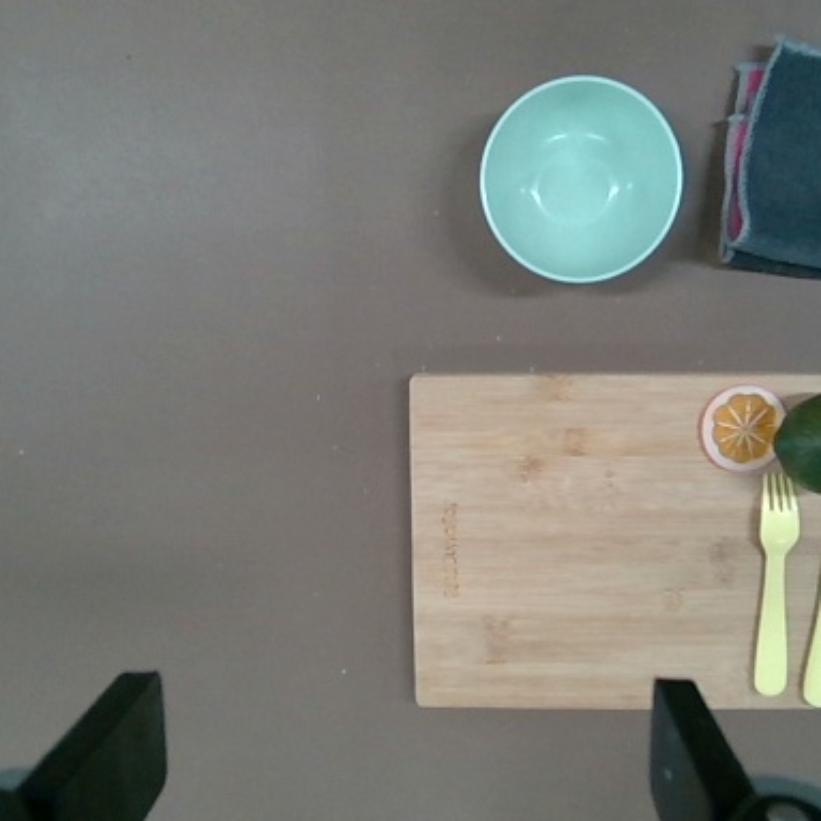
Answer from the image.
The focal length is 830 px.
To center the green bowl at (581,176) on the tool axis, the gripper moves 8.6 cm to the right and 15.6 cm up.
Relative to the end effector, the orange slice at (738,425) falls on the right.
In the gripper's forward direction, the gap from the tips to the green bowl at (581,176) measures 38.9 cm.
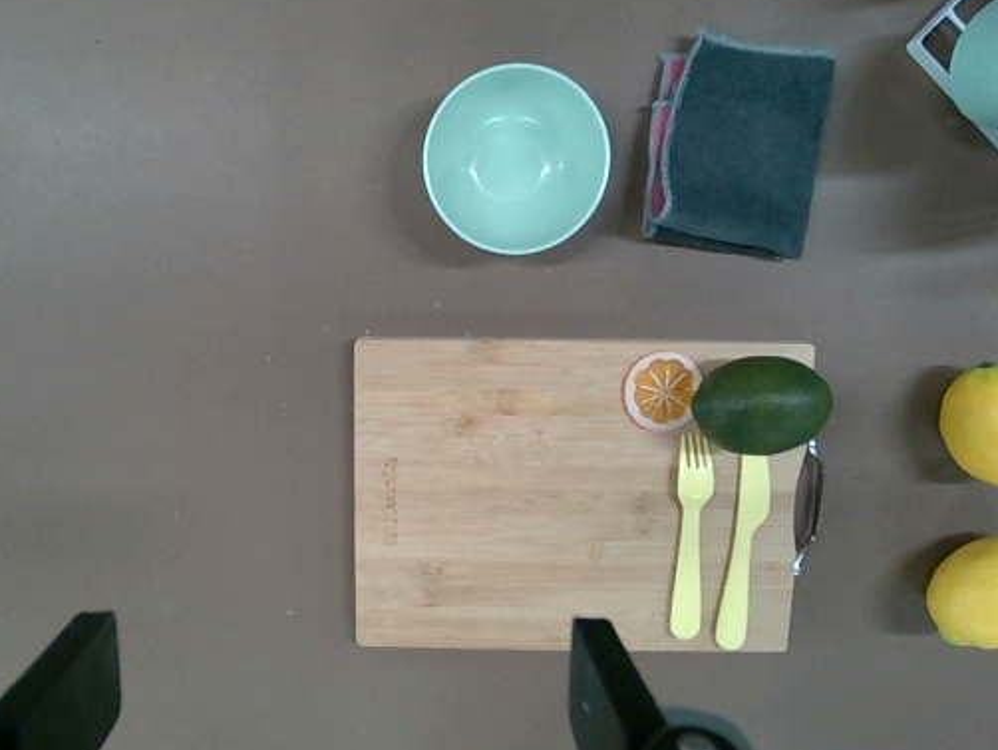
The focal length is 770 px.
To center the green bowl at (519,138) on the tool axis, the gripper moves 9.5 cm to the right and 16.6 cm up.
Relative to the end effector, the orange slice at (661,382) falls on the right.
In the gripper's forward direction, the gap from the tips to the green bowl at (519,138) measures 38.7 cm.
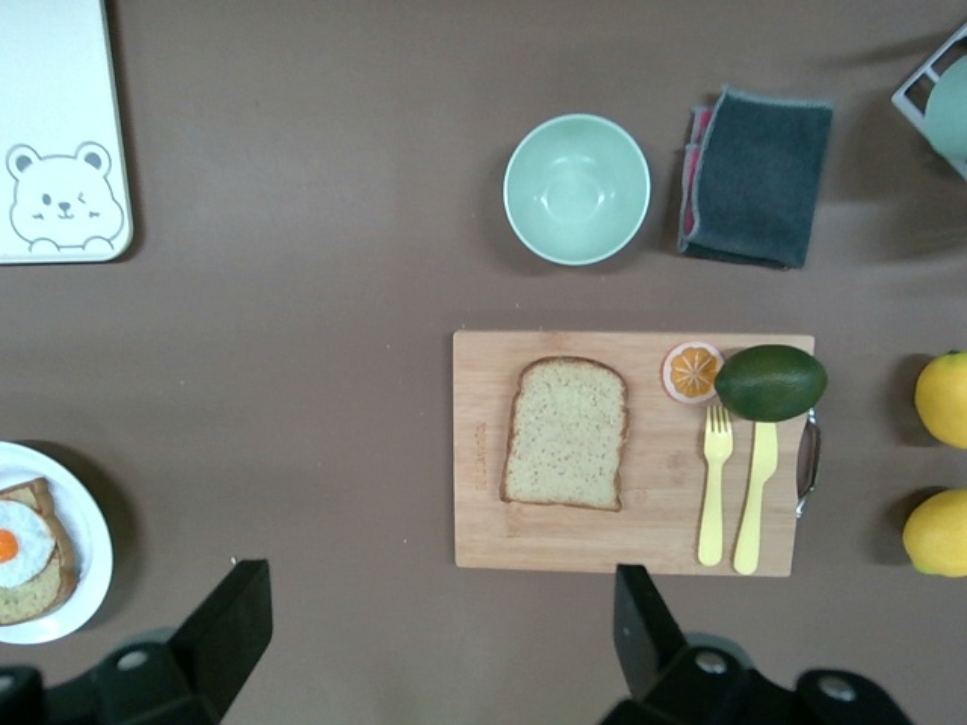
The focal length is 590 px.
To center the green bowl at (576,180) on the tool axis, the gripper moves 9.3 cm to the right and 18.1 cm up.
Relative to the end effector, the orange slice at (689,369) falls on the right.
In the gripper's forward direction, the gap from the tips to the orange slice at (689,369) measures 37.1 cm.
